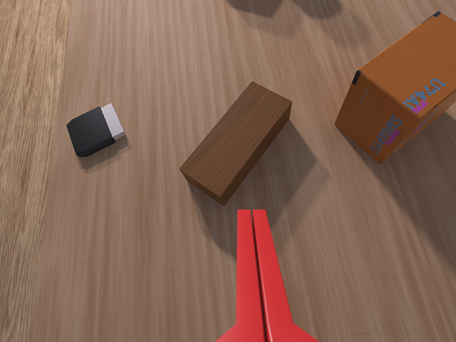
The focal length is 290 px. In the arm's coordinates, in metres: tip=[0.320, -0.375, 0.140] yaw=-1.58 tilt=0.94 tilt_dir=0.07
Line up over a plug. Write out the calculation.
Plug: pixel (95, 130)
Spot straight below the gripper: (254, 253)
Error right in the image ≈ -0.127 m
Error up in the image ≈ 0.099 m
Image right, in the arm's axes = (cos(yaw), sin(yaw)) = (cos(-1.58), sin(-1.58)) = (-0.009, -1.000)
Image up, in the arm's axes = (-sin(yaw), cos(yaw)) = (1.000, -0.009)
Move = error right × image right + error up × image up = -0.127 × (-0.009, -1.000) + 0.099 × (1.000, -0.009) = (0.100, 0.126) m
Target = tip + move = (0.320, -0.375) + (0.100, 0.126) = (0.420, -0.249) m
Distance to move = √(0.100² + 0.126²) = 0.161 m
Lined up to begin with (within 0.02 m)? 0.161 ≥ 0.02, so no
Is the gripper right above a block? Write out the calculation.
Block: pixel (236, 142)
Spot straight below the gripper: (254, 253)
Error right in the image ≈ -0.010 m
Error up in the image ≈ 0.073 m
Image right, in the arm's axes = (cos(yaw), sin(yaw)) = (cos(-1.58), sin(-1.58)) = (-0.009, -1.000)
Image up, in the arm's axes = (-sin(yaw), cos(yaw)) = (1.000, -0.009)
Move = error right × image right + error up × image up = -0.010 × (-0.009, -1.000) + 0.073 × (1.000, -0.009) = (0.073, 0.009) m
Target = tip + move = (0.320, -0.375) + (0.073, 0.009) = (0.393, -0.366) m
Distance to move = √(0.073² + 0.009²) = 0.074 m
Lined up (within 0.02 m)? 0.074 ≥ 0.02, so no
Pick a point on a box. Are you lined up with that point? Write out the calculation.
Box: pixel (402, 89)
Spot straight below the gripper: (254, 253)
Error right in the image ≈ 0.087 m
Error up in the image ≈ 0.081 m
Image right, in the arm's axes = (cos(yaw), sin(yaw)) = (cos(-1.58), sin(-1.58)) = (-0.009, -1.000)
Image up, in the arm's axes = (-sin(yaw), cos(yaw)) = (1.000, -0.009)
Move = error right × image right + error up × image up = 0.087 × (-0.009, -1.000) + 0.081 × (1.000, -0.009) = (0.080, -0.088) m
Target = tip + move = (0.320, -0.375) + (0.080, -0.088) = (0.400, -0.463) m
Distance to move = √(0.080² + (-0.088)²) = 0.119 m
Lined up (within 0.02 m)? 0.119 ≥ 0.02, so no
